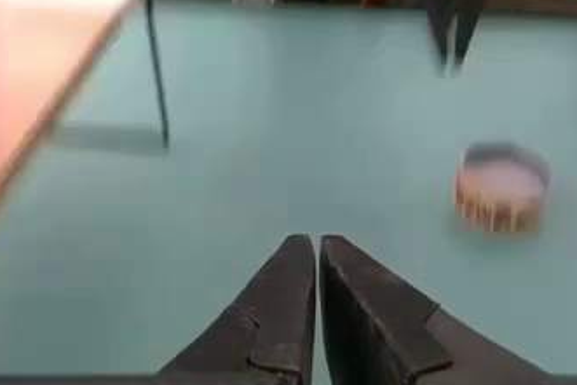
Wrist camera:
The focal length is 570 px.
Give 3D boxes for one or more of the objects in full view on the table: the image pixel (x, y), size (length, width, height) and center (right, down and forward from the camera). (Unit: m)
1. roll of tape: [499, 187]; [0.068, 0.061, 0.030]; [0.152, -0.002, 0.415] m

